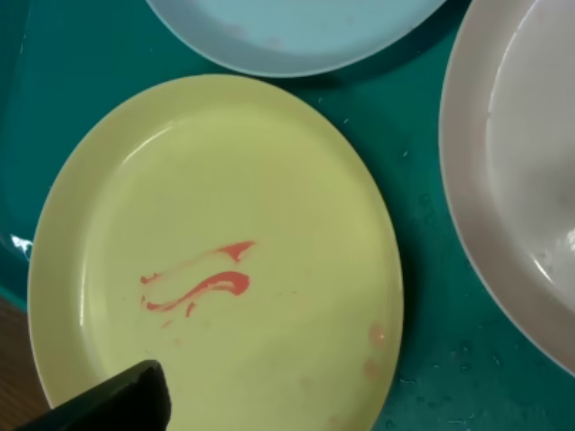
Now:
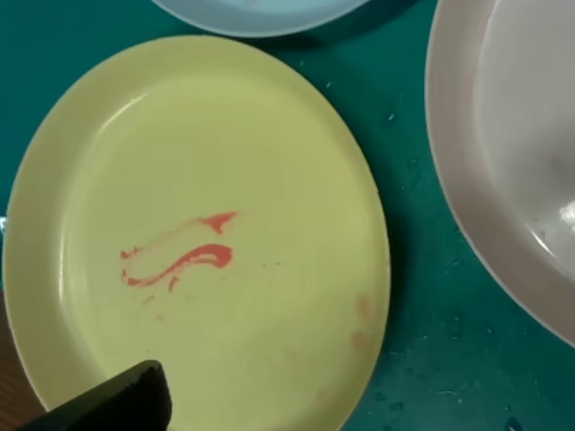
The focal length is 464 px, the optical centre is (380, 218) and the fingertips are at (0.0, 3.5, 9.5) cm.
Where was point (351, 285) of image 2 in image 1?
[364, 313]
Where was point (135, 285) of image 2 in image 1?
[154, 309]
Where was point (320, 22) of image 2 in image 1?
[342, 64]
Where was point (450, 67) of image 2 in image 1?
[463, 108]
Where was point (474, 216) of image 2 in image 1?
[480, 242]
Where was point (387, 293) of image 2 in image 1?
[400, 324]
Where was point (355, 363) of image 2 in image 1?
[366, 391]
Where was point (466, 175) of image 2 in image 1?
[474, 204]
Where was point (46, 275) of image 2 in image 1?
[68, 299]
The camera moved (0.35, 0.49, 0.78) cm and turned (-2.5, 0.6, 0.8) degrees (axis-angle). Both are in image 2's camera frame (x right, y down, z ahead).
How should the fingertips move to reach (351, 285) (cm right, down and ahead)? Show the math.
In image 1: (364, 313)
Lens distortion: small
With the camera's turn undone = (364, 313) rotated by (2.5, -0.6, -0.8) degrees = (360, 292)
Shift in x = 360 - 351 = 9 px, too small to triangulate
Depth ≈ 18.3 cm
Right of the camera = (x - centre x) * depth / focal length = (351 - 380) * 18.3 / 464 = -1.1 cm
Down from the camera = (y - centre y) * depth / focal length = (285 - 218) * 18.3 / 464 = 2.6 cm
Offset = (right, down, depth) - fingertips = (-1.1, 2.6, 18.3) - (0.0, 3.5, 9.5) = (-1.1, -0.9, 8.8) cm
If I closed now, would that point be between the fingertips? no
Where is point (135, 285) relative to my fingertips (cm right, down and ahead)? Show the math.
In image 1: (154, 309)
Lens distortion: small
With the camera's turn undone = (154, 309) rotated by (2.5, -0.6, -0.8) degrees = (151, 292)
Shift in x = 151 - 135 = 16 px
Pixels from centre = 151 - 380 = -229 px
Depth = (focal length * move right - pixels from centre * move ahead) / shift = (464 * 0.35 - (-229) * 0.78) / 16 = (162.4 - (-178.62)) / 16 = 341.02 / 16 = 21.3 cm
Right of the camera = (x - centre x) * depth / focal length = (135 - 380) * 21.3 / 464 = -11.2 cm
Down from the camera = (y - centre y) * depth / focal length = (285 - 218) * 21.3 / 464 = 3.1 cm
Offset = (right, down, depth) - fingertips = (-11.2, 3.1, 21.3) - (0.0, 3.5, 9.5) = (-11.2, -0.4, 11.8) cm
If I closed now, would that point be between the fingertips? no
